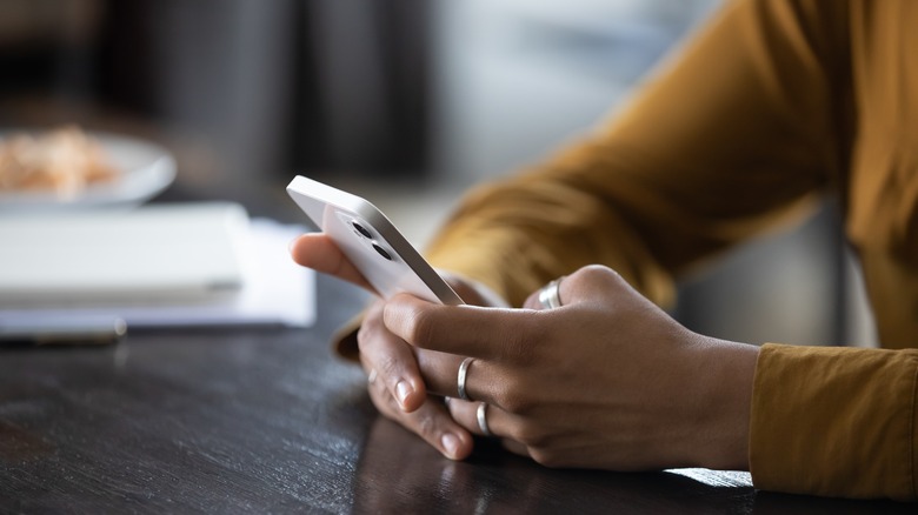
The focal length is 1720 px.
Camera distance of the white smartphone? Answer in inches. Roughly is fine.

31

